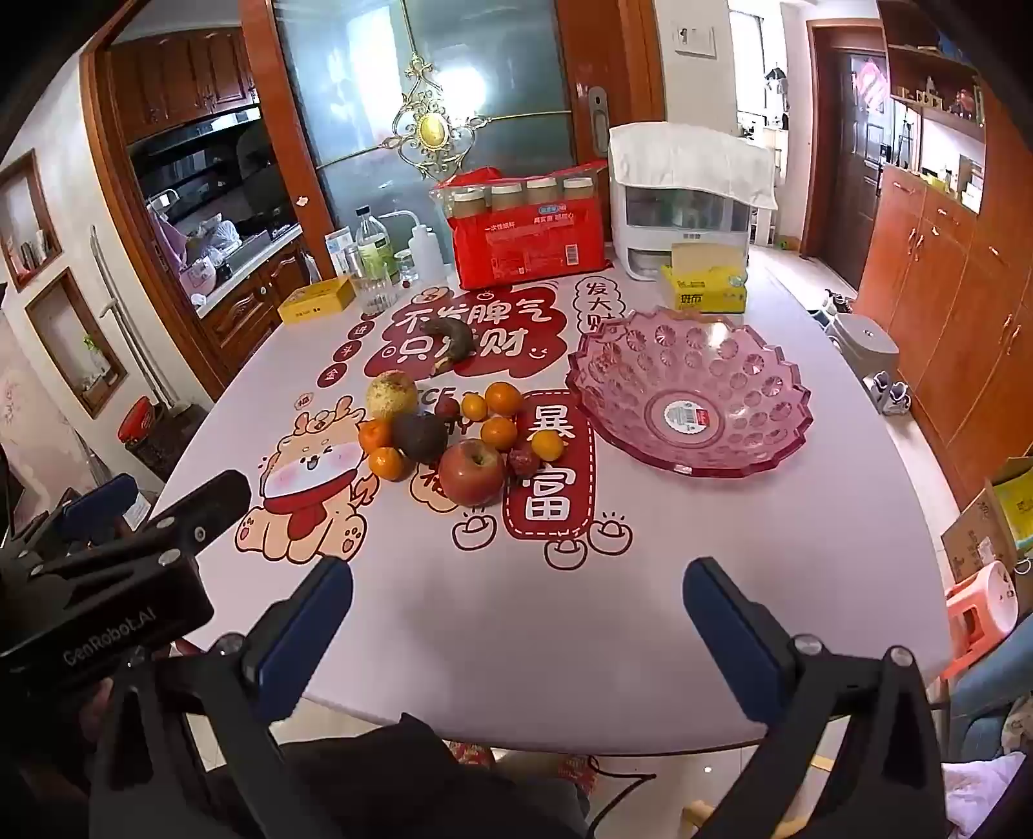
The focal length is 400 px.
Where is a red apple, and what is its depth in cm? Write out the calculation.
Pixel: (471, 470)
Endpoints: (442, 455), (499, 490)
Size in pixels = √((499 - 442)² + (490 - 455)²) = 67 px
Physical size ≈ 6.6 cm
Depth = focal length · physical size / size in pixels = 400 · 6.6 / 67 = 39.4 cm
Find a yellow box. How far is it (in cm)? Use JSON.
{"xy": [715, 290], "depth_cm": 54.1}
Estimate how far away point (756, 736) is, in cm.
20.8
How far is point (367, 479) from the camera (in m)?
0.446
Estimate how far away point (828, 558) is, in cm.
29.1
